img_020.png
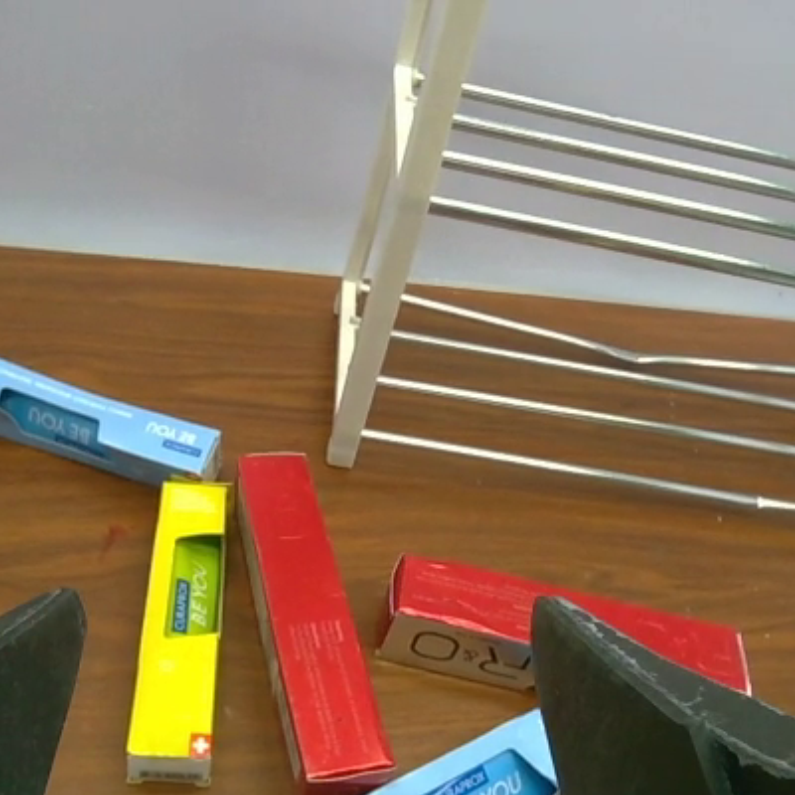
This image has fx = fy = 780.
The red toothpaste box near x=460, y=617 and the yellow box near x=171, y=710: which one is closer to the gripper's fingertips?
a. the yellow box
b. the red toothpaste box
a
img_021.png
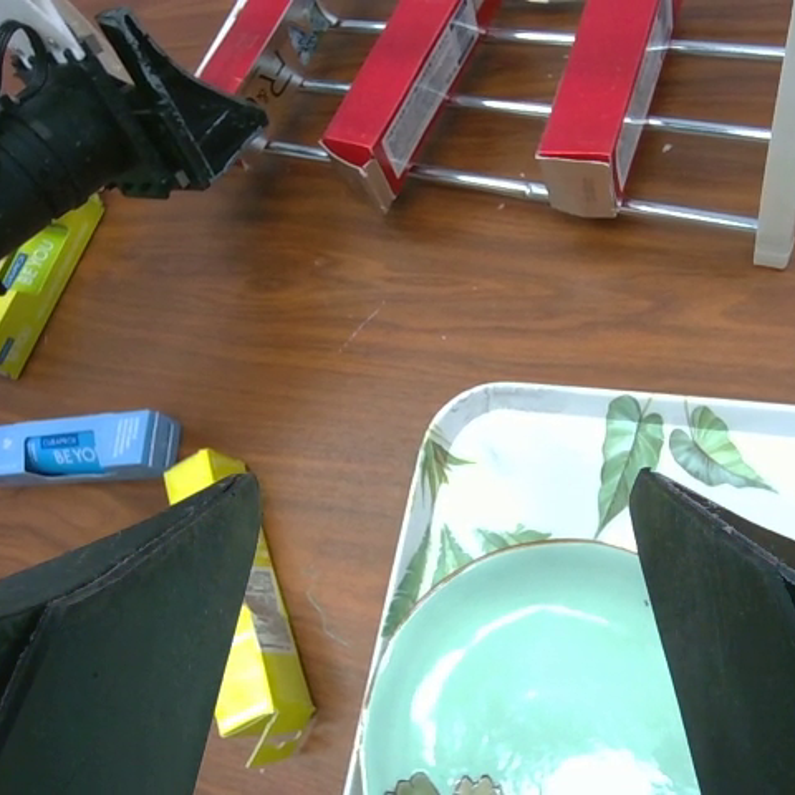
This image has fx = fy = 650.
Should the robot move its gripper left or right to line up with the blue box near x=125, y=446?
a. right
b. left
b
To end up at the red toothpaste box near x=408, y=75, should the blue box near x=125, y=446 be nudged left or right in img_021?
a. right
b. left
a
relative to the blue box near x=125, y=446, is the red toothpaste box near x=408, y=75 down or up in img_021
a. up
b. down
a
